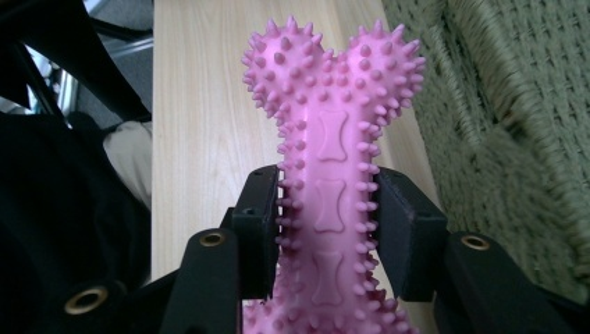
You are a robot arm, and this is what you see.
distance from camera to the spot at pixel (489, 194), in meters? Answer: Roughly 0.145 meters.
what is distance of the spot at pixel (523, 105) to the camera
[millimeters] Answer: Roughly 106 millimeters.
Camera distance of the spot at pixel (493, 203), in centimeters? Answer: Roughly 14.1 centimeters.
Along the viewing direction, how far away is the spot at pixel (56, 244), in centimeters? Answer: Roughly 30.0 centimeters.
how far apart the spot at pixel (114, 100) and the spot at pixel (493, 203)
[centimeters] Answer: Roughly 59.3 centimeters.
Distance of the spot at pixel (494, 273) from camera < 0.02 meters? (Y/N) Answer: N.
